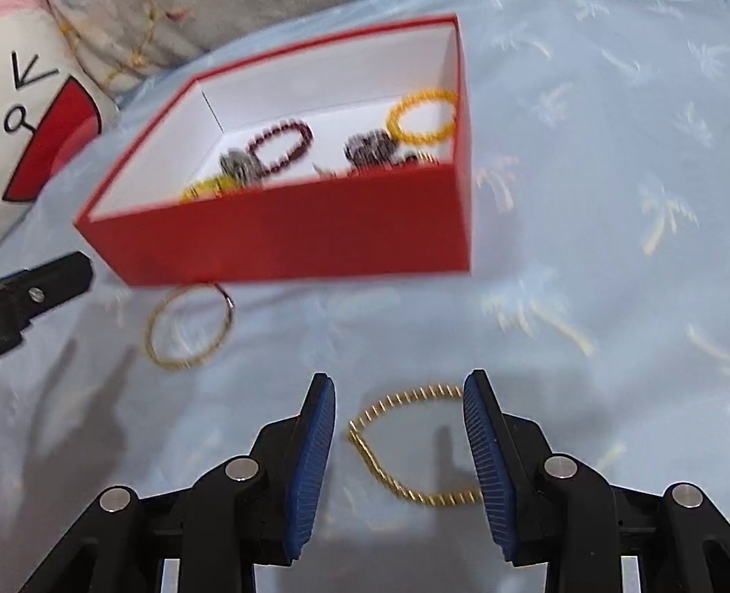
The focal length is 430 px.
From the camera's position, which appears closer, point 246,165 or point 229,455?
point 229,455

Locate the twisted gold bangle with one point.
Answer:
(411, 448)

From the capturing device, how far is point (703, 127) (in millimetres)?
211

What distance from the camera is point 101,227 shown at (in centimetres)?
21.7

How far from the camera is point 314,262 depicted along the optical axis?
20.9cm

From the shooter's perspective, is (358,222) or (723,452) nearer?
(723,452)

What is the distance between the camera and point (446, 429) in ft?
0.519

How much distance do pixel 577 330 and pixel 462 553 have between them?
0.100 m

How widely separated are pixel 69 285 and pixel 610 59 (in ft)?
1.270

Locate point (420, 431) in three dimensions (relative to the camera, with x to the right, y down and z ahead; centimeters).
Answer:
(2.1, 5.2, 16.1)

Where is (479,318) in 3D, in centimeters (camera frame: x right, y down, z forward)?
(4.9, 1.0, 18.2)

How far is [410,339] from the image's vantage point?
0.186m

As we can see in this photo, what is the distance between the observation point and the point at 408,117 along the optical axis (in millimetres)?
292

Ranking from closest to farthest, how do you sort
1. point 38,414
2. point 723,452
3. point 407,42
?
1. point 723,452
2. point 38,414
3. point 407,42

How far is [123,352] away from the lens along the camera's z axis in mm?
233

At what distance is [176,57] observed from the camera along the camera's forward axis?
1.652 feet

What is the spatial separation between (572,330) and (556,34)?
0.903ft

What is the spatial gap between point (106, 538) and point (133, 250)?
0.206 meters
